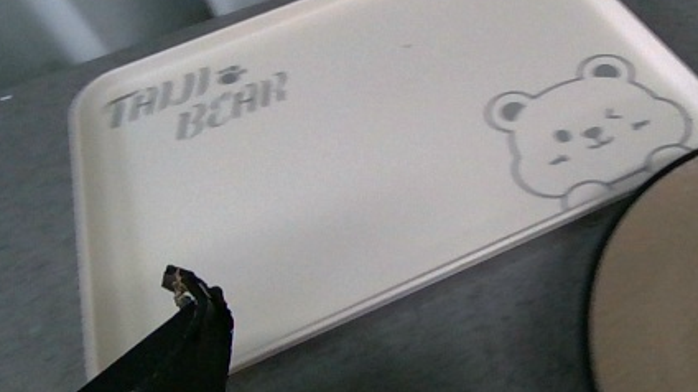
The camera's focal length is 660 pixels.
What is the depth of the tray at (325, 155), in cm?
41.8
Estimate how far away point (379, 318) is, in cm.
34.5
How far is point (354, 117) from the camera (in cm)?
45.2
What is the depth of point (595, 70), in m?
0.45
